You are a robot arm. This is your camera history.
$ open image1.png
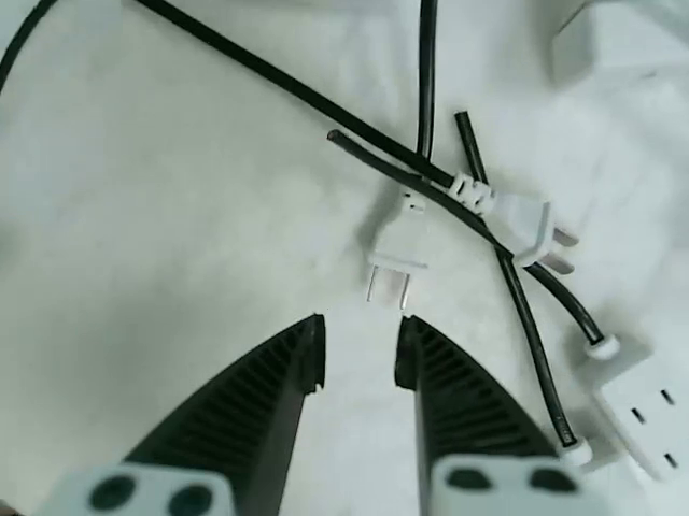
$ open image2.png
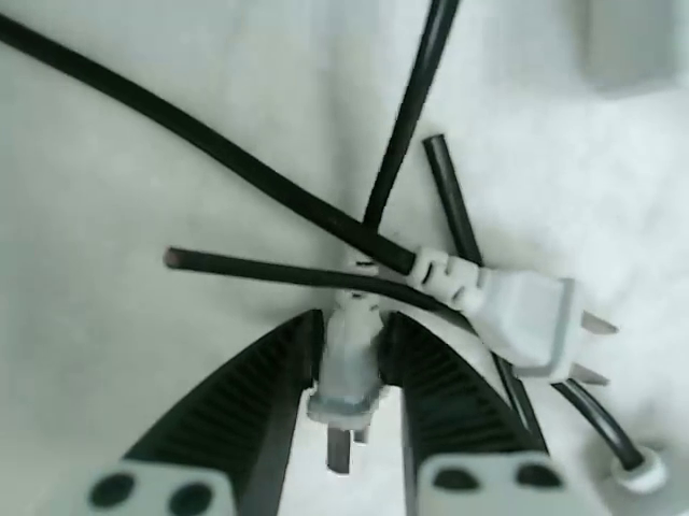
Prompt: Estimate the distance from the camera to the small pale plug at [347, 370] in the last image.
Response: ~11.3 centimeters

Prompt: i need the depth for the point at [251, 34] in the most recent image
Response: ~10.4 centimeters

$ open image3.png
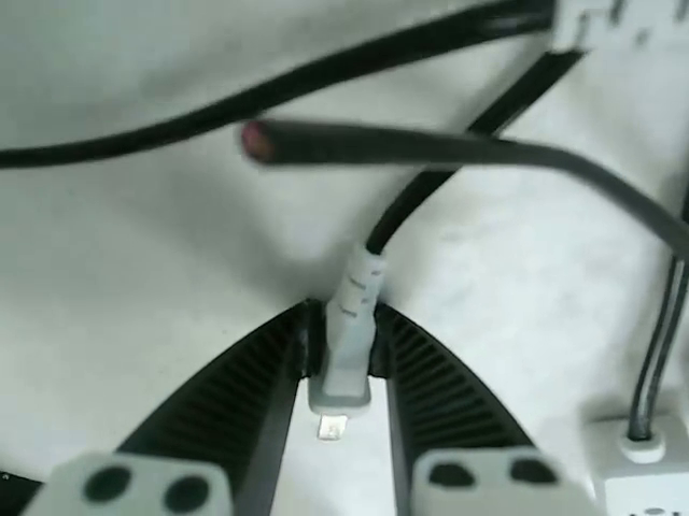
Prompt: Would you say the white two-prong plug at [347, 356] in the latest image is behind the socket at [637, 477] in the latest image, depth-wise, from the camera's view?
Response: no

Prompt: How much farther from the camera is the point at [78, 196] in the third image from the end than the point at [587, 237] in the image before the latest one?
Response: 7.4 centimeters

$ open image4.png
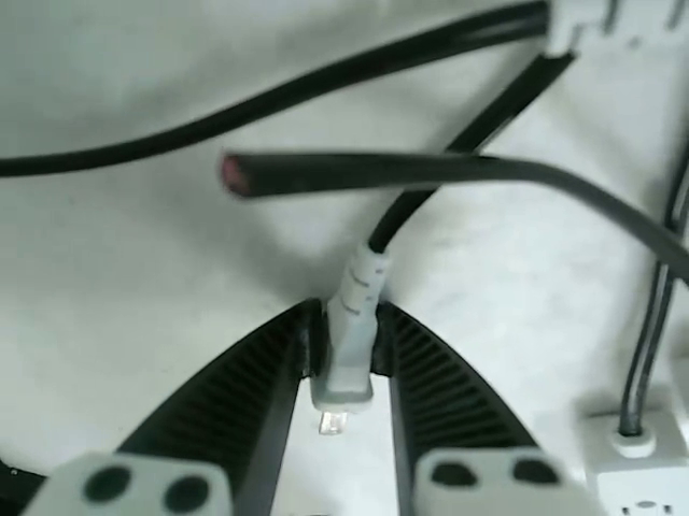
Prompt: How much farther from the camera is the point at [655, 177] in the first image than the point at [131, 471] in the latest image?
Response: 10.3 centimeters

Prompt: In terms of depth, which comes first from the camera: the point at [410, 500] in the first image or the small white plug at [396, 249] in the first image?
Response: the small white plug at [396, 249] in the first image

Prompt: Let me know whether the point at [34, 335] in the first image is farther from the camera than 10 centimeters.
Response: yes

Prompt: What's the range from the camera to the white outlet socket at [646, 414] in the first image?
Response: ~17.6 centimeters

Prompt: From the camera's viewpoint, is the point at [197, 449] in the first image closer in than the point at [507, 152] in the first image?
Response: yes

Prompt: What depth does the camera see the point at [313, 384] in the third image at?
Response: ~12.2 centimeters

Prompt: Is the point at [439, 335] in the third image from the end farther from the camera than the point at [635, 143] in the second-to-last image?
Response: yes

